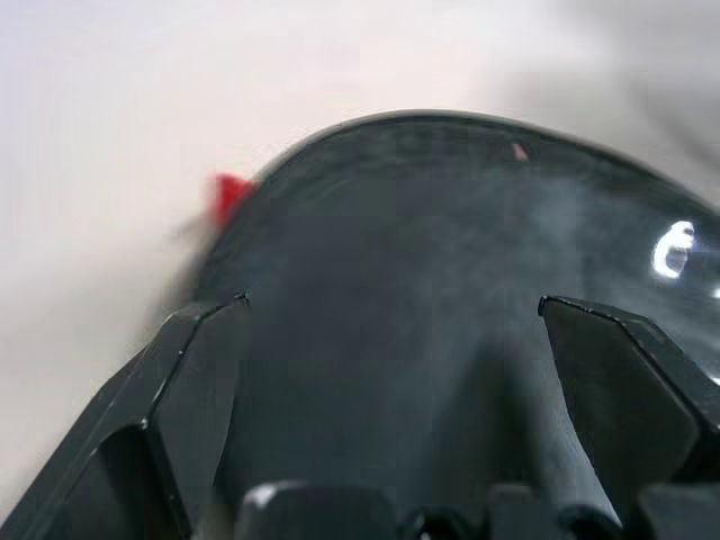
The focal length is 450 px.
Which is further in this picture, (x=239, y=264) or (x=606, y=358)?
(x=239, y=264)

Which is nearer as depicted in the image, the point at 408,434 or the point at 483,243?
the point at 408,434

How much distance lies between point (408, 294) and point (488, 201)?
53mm

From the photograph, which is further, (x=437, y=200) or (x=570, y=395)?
(x=437, y=200)

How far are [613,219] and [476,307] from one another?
0.072 m

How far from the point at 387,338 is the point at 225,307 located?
0.148ft

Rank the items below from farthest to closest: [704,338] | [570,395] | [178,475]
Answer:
[704,338], [570,395], [178,475]

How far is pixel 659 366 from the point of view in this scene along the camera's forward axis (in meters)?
0.067

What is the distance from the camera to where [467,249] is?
13.9 centimetres

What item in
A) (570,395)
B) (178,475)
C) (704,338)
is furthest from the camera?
(704,338)

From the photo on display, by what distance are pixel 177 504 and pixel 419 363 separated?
0.064m

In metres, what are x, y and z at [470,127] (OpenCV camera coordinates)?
(0.044, -0.058, 0.177)

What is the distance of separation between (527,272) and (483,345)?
0.112 ft

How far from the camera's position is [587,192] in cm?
16.3

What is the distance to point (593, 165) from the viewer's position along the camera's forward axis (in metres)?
0.173

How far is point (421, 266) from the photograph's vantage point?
13.1 centimetres

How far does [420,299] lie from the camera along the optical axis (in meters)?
0.123

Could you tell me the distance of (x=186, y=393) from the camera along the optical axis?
0.221ft

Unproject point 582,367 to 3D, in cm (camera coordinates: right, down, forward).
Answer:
(4.4, 1.9, 8.6)

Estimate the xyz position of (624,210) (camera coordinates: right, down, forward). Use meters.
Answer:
(0.096, -0.022, 0.159)

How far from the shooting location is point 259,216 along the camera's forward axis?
133mm

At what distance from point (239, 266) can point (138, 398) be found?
6.1cm

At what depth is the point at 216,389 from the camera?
7.8cm
